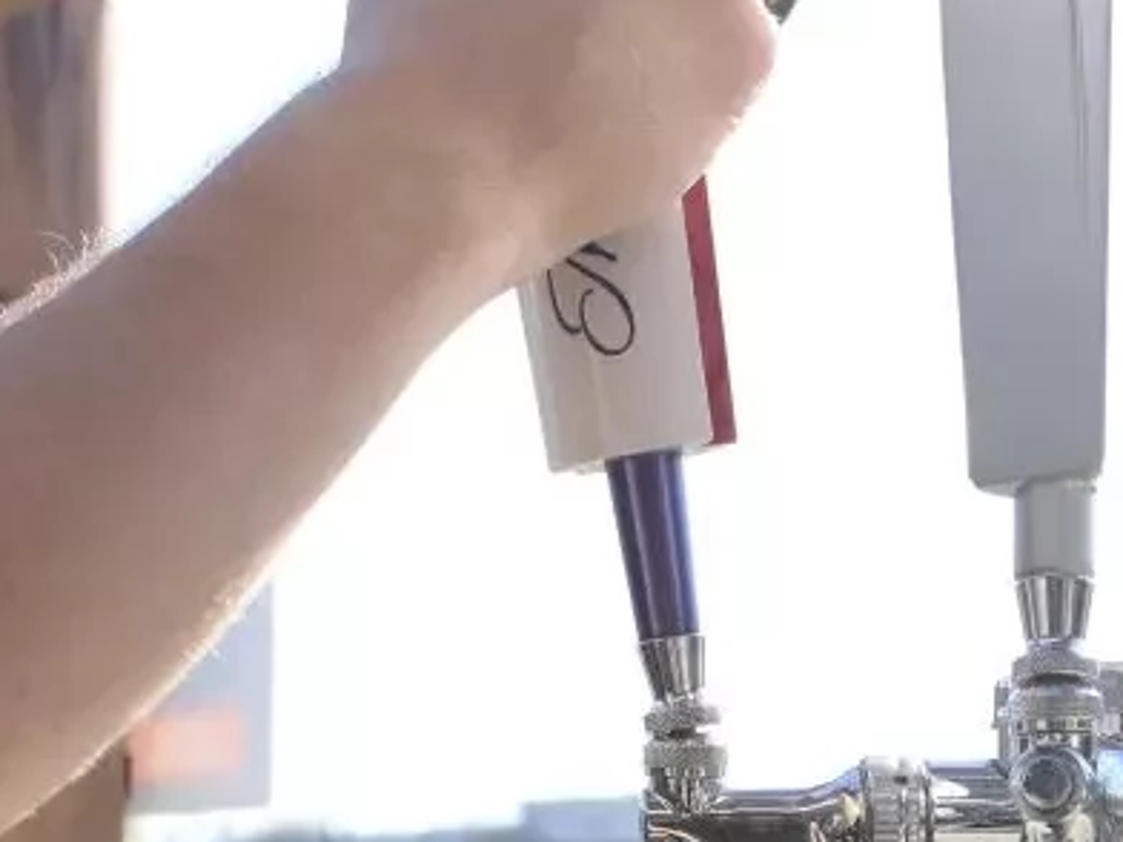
| farther item, pixel (12, 264) vs the tap handle at (631, 345) | pixel (12, 264) |
| pixel (379, 244) distance to camera (centimeters) | 75 |
| pixel (1012, 293) camera depth (centimeters) | 79 |
| pixel (73, 339) depth from viewpoint (centimeters) | 75 |
| straight-line distance pixel (379, 244) to the tap handle at (631, 345) (centimeters) | 7 |
